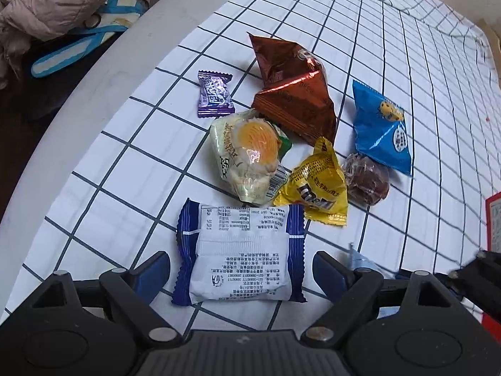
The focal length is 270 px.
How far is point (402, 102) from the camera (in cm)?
27.3
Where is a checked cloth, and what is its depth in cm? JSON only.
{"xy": [130, 153], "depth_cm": 18.2}
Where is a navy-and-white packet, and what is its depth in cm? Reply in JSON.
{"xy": [240, 253], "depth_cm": 15.7}
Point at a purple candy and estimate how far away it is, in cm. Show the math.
Pixel: (214, 94)
Opposite edges: (199, 94), (230, 94)
Size in pixels = 230 − 199 = 31 px
Actual size ≈ 2.5 cm
Depth = focal length × actual size / size in pixels = 270 × 2.5 / 31 = 21.8 cm
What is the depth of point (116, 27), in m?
0.599
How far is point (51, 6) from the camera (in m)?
0.408
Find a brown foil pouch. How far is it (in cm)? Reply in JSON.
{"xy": [294, 93], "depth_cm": 17.3}
